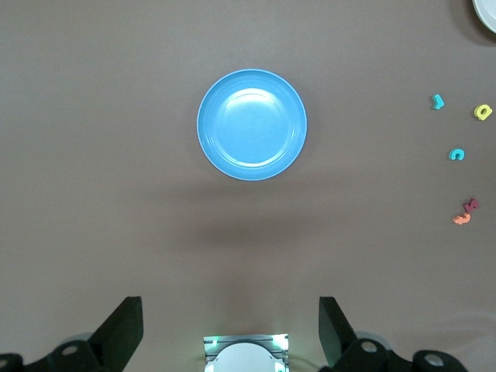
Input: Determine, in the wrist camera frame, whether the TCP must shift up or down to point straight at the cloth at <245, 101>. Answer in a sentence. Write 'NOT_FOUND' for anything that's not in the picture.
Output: NOT_FOUND
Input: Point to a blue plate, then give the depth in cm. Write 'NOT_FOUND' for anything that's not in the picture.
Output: <251, 123>, 55 cm
